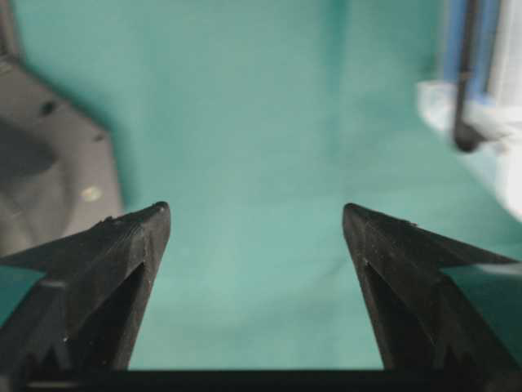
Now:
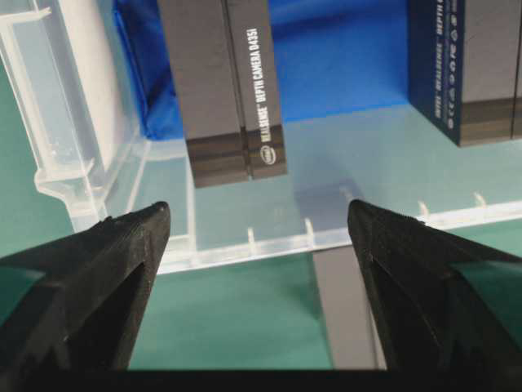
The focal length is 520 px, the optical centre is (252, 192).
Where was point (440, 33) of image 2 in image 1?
out of view
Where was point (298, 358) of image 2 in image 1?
hidden
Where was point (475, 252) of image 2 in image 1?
on the gripper
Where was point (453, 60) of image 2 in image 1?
out of view
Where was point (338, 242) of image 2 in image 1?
out of view
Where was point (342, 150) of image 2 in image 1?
out of view
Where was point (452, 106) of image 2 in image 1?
out of view
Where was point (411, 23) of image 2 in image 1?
out of view
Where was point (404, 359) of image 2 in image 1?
on the gripper
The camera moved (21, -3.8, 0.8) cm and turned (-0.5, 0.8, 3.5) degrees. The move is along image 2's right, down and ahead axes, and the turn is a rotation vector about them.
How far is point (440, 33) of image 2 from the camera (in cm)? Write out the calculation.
Same point in image 1: out of view, so can't triangulate
Depth ≈ 30.8 cm
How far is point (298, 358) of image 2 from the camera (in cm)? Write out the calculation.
Same point in image 1: hidden, so can't triangulate
Depth ≈ 52.4 cm
